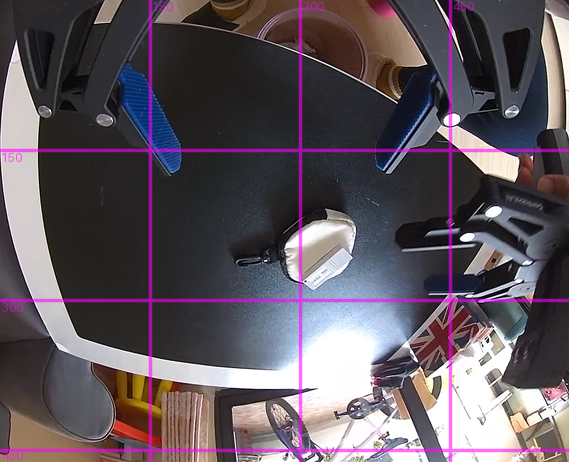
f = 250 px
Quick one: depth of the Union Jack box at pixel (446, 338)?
38.4 centimeters

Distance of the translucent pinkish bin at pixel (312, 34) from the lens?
44.0 centimeters

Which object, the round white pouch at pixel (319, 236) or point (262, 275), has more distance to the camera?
point (262, 275)

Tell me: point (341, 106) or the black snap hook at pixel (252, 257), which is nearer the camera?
point (341, 106)

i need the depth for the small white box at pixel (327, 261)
24.6 centimeters

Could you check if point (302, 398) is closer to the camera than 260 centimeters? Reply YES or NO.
YES

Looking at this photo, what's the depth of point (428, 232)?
12.4 centimeters

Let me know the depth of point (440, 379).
117.2 centimeters

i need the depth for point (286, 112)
18.6 centimeters

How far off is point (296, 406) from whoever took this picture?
160.9 centimeters

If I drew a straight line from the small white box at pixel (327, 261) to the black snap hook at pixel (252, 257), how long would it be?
7.6 centimeters

